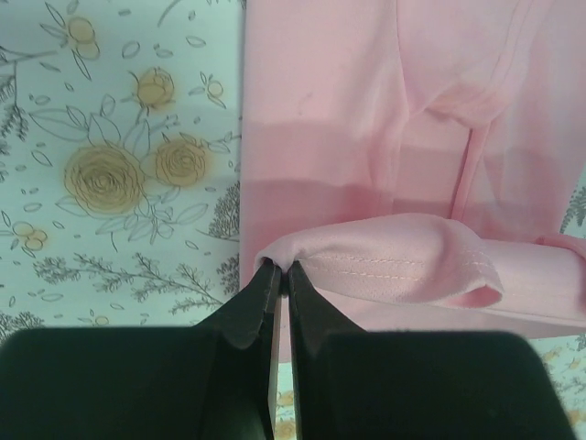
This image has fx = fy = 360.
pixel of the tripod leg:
not in view
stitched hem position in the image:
(395, 270)
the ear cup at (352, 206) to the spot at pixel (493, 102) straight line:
not in this picture
